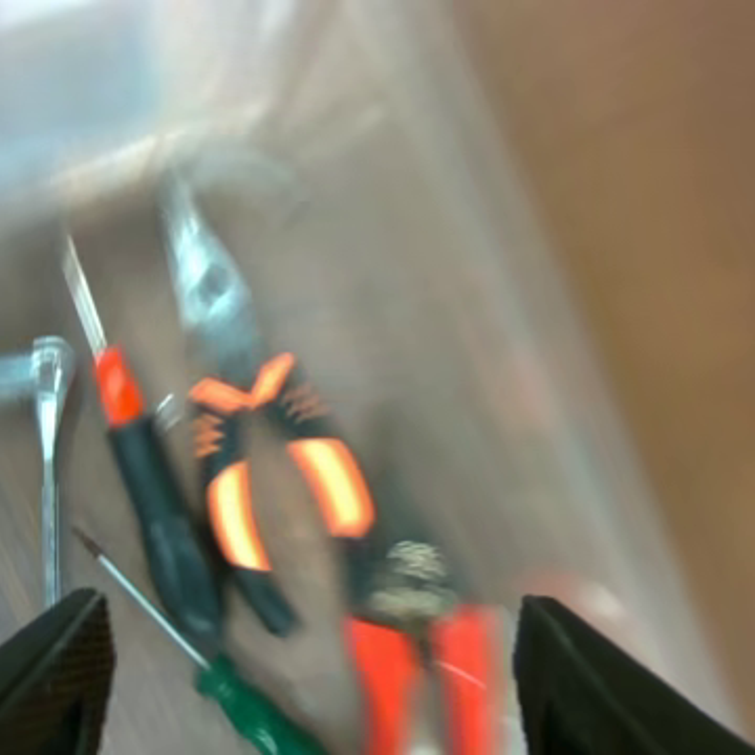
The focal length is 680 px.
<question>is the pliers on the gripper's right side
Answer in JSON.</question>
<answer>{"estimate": true}</answer>
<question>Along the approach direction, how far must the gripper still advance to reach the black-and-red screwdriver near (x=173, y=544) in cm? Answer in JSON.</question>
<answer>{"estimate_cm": 11.0}</answer>
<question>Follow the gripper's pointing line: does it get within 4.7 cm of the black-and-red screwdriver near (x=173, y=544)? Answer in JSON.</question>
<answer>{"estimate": false}</answer>
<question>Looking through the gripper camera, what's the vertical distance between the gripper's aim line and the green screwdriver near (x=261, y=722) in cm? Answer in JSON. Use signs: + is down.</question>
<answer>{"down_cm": 13.5}</answer>
